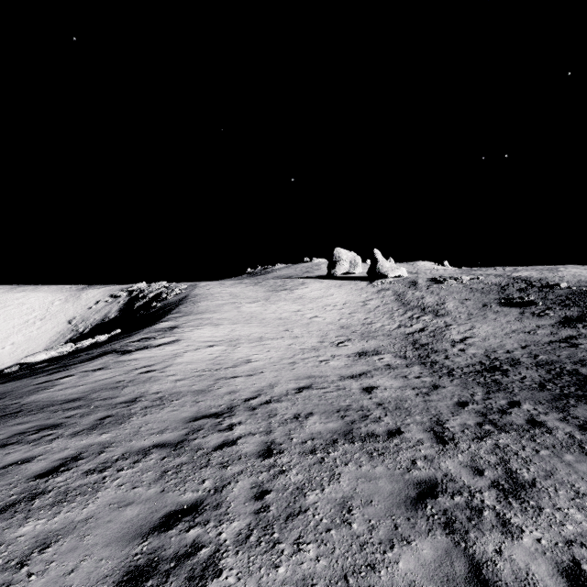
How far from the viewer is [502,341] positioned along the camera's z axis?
21875 millimetres

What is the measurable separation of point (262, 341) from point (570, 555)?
18.8 m

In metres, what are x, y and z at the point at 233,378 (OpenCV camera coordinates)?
(-2.58, 3.64, 12.59)

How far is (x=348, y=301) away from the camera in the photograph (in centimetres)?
4166

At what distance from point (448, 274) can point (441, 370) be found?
43.3 metres

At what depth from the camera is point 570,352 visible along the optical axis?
17.3m

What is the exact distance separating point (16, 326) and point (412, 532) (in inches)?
2994

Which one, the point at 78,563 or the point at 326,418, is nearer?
the point at 78,563

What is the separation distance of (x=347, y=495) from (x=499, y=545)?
2.07 metres

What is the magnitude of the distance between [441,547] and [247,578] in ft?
8.16

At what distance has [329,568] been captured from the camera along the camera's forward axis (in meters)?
3.50

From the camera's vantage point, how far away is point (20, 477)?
541cm

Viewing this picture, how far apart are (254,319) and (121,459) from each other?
2400 centimetres

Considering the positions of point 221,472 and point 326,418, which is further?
point 326,418

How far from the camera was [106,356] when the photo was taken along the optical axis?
1599 centimetres

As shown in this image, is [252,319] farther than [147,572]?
Yes

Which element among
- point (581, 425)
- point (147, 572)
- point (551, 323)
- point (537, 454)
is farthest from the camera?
point (551, 323)

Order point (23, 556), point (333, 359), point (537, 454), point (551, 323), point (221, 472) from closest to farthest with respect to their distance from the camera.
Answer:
point (23, 556), point (221, 472), point (537, 454), point (333, 359), point (551, 323)

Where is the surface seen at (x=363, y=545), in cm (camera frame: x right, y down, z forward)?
(92, 329, 384)

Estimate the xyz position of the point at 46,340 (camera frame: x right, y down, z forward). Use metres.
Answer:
(-44.08, 8.42, 52.34)

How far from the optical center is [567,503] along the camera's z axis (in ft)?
15.4

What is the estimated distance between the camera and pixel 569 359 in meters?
15.9

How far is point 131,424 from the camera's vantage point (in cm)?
780
